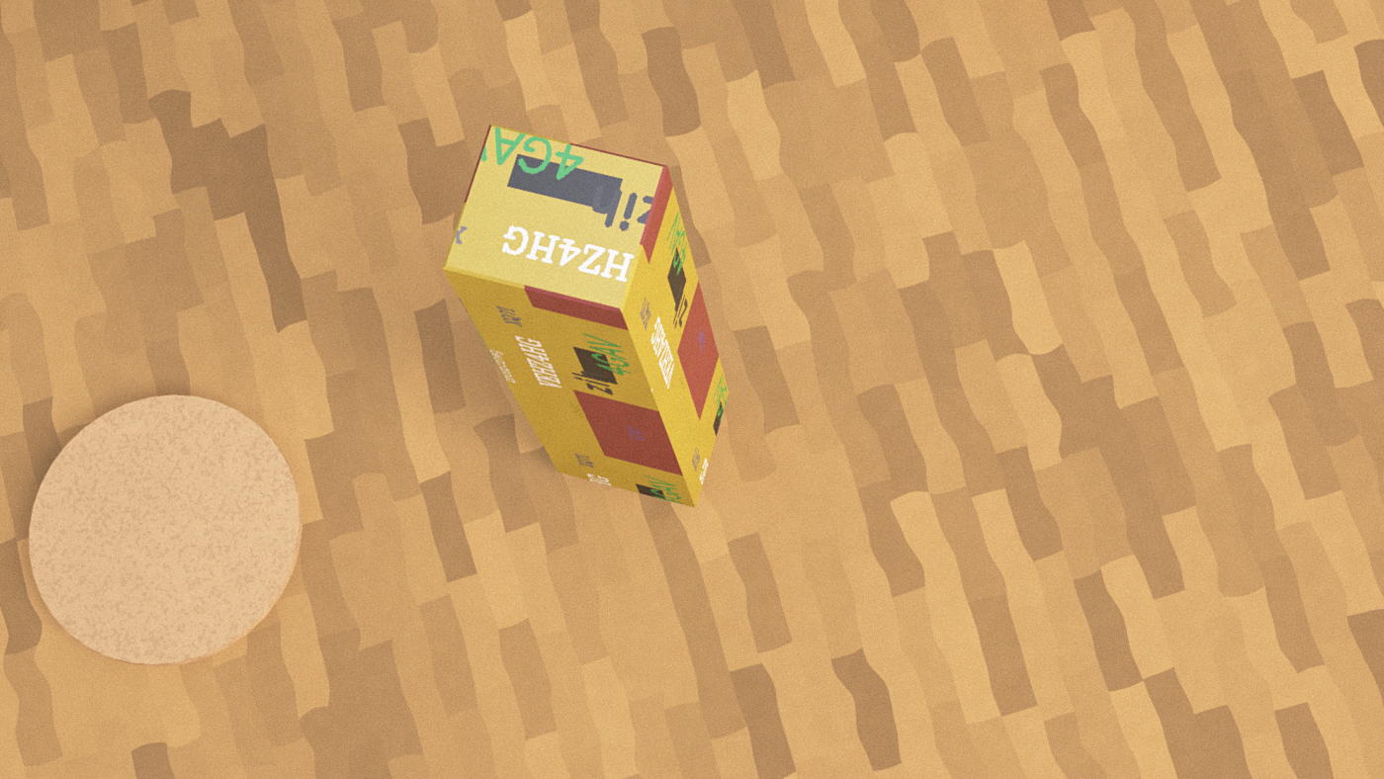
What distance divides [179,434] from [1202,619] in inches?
12.79

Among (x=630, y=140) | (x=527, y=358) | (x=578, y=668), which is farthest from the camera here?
(x=630, y=140)

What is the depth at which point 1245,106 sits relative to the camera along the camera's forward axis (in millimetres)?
783

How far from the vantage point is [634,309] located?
1.937ft

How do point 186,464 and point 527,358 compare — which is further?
point 186,464

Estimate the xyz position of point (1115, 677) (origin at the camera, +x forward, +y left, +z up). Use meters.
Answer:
(0.735, -0.127, -0.087)

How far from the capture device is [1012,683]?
73.7 cm

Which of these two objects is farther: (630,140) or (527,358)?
(630,140)

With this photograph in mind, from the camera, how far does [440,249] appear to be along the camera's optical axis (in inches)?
31.28

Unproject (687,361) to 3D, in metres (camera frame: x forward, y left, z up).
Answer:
(0.682, 0.001, 0.008)

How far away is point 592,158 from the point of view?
588 millimetres

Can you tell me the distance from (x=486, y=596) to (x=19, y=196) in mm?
212

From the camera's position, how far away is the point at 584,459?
74.0 cm

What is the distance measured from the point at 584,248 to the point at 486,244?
0.078ft

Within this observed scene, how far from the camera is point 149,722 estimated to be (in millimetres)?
758

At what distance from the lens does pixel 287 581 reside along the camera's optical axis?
30.17 inches

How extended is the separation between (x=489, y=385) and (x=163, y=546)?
0.375ft
